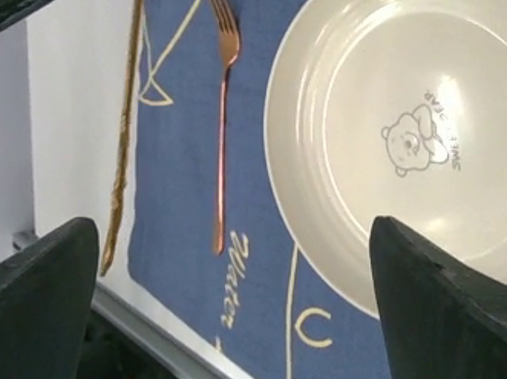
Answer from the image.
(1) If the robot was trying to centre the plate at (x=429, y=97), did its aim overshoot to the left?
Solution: yes
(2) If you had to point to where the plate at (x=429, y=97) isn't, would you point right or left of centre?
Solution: left
